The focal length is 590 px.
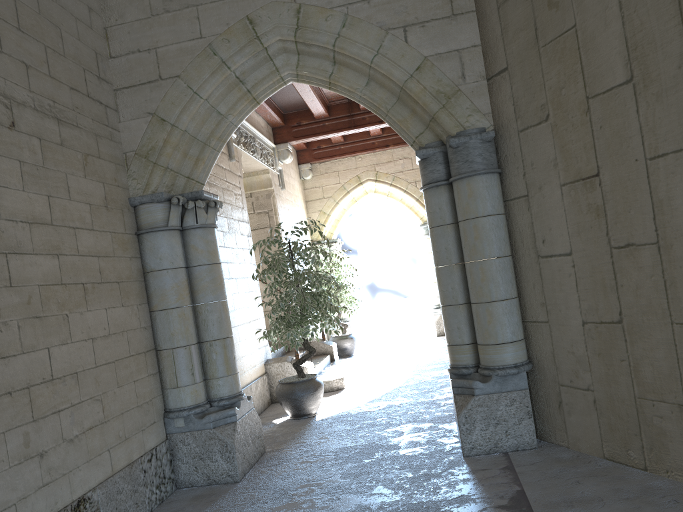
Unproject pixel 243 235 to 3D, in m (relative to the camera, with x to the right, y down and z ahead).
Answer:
(-0.94, -0.46, 5.64)

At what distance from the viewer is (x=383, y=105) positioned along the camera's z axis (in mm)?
3433

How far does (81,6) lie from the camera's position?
3266 millimetres

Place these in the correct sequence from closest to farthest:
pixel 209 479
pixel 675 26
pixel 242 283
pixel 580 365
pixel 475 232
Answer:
pixel 675 26, pixel 580 365, pixel 475 232, pixel 209 479, pixel 242 283

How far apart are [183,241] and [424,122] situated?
160 cm

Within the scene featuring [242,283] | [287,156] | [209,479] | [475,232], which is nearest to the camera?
[475,232]

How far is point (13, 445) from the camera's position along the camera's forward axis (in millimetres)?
2246

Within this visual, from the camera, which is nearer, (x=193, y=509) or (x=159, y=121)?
(x=193, y=509)

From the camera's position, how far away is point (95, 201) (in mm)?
3098

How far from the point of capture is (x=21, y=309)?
2407mm

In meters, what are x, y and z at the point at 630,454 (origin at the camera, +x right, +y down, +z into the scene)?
(1.34, 0.79, 2.73)

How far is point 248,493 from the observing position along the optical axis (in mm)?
3202

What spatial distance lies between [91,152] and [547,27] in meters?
2.39

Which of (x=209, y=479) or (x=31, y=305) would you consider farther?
(x=209, y=479)

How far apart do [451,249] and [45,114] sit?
2197 mm

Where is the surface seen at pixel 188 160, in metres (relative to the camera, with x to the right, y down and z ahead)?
(-0.93, -0.75, 3.60)

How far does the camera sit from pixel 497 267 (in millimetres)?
3193

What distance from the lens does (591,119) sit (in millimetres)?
2656

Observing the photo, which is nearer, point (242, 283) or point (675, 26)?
point (675, 26)

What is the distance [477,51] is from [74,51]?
84.8 inches

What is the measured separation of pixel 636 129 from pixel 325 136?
216 inches

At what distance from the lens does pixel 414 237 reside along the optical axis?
10.9m

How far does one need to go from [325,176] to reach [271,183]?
2.14 metres
